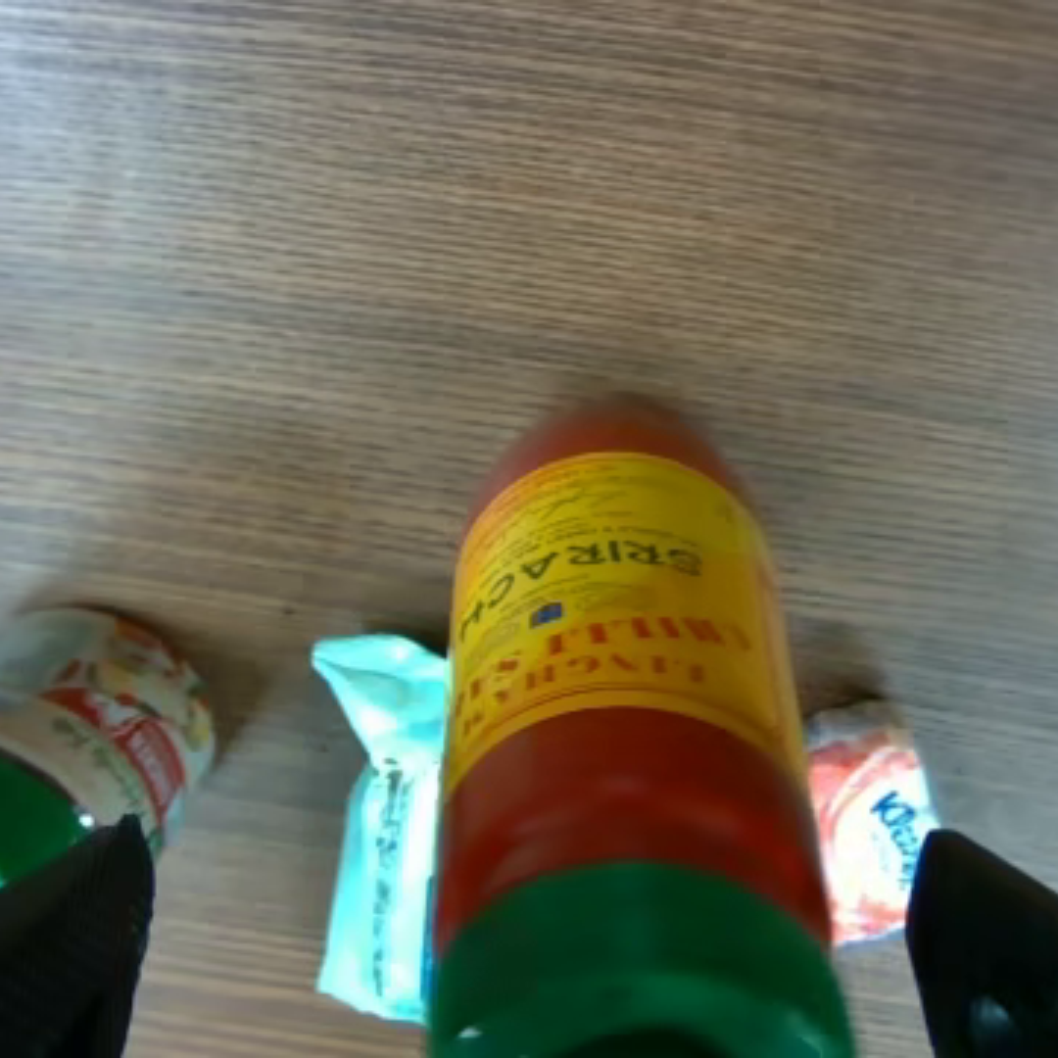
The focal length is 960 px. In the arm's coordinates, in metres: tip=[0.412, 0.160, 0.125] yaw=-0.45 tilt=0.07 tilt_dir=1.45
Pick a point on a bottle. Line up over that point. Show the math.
Bottle: pixel (633, 921)
Where the gripper would land: (526, 876)
Gap right in the picture ≈ 0.009 m
Gap up in the picture ≈ 0.001 m
Picture right, in the arm's axes = (cos(yaw), sin(yaw)) = (cos(-0.45), sin(-0.45)) = (0.900, -0.435)
Picture up, in the arm's axes = (-sin(yaw), cos(yaw)) = (0.435, 0.900)
Move = gap right · picture right + gap up · picture up = 0.009 · (0.900, -0.435) + 0.001 · (0.435, 0.900) = (0.009, -0.003) m
Goal = tip + move = (0.412, 0.160) + (0.009, -0.003) = (0.421, 0.157) m
Distance to move = √(0.009² + (-0.003)²) = 0.009 m
Lined up to begin with (within 0.02 m)? 0.009 < 0.02, so yes
